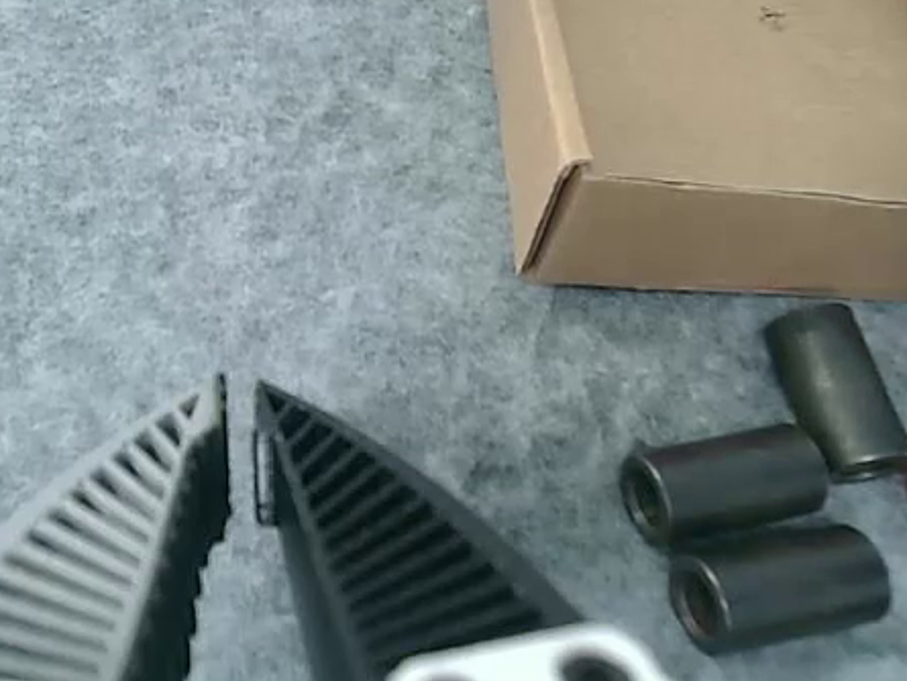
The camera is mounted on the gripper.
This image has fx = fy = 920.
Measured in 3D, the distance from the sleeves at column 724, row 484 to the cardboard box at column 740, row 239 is 5.4 centimetres.
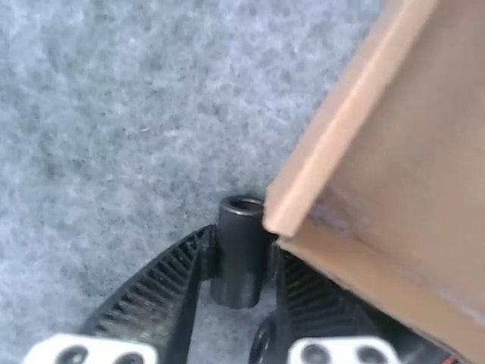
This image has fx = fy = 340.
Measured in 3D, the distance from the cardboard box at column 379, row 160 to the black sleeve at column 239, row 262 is 6.7 centimetres.
